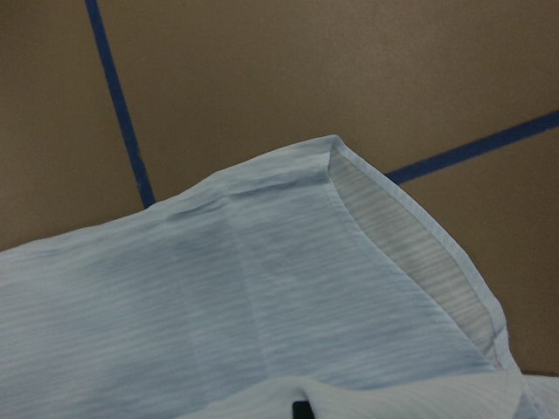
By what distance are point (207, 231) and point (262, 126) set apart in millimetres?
85

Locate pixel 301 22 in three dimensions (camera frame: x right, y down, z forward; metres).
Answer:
(0.015, -0.136, 0.295)

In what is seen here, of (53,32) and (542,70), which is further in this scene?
(53,32)

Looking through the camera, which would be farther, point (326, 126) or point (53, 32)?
point (53, 32)

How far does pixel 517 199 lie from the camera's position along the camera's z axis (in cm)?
25.1

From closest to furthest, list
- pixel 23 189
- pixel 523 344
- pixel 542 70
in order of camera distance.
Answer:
pixel 523 344 < pixel 542 70 < pixel 23 189

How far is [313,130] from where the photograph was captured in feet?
0.924

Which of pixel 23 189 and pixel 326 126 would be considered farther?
pixel 23 189

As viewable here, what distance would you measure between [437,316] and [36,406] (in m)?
0.287

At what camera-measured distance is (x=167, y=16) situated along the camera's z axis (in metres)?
0.317

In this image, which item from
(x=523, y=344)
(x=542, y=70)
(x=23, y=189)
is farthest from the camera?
(x=23, y=189)

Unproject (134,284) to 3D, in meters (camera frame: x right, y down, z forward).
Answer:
(-0.104, 0.054, 0.288)

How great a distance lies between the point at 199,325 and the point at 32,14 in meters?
0.298

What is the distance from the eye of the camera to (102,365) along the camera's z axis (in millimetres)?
286

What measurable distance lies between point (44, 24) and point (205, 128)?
0.580ft

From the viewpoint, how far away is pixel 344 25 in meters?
0.289

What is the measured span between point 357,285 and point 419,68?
0.497 ft

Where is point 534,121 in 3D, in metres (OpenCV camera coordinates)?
(0.161, -0.055, 0.256)

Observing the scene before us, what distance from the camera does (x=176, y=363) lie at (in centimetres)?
27.6

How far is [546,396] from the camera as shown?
22.9 centimetres

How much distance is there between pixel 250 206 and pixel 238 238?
2.4 cm

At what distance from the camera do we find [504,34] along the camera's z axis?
0.268 meters

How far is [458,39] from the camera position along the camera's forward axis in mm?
271
